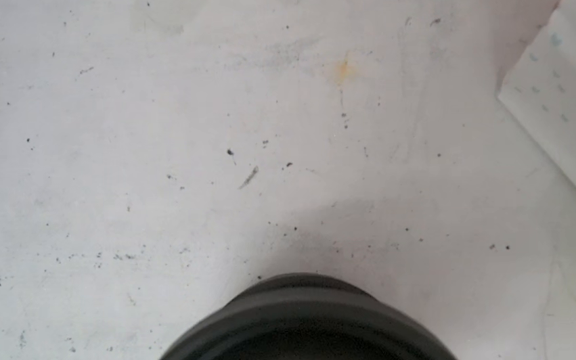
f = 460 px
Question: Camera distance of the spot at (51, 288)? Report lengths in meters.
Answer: 0.218 m

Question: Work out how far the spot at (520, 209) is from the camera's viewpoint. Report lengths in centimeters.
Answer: 18.4 cm

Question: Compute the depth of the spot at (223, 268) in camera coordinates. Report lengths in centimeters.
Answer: 20.3 cm

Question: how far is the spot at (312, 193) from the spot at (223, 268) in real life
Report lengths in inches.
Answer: 2.0 in

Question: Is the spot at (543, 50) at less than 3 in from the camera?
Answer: No

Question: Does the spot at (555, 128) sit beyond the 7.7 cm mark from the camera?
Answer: Yes

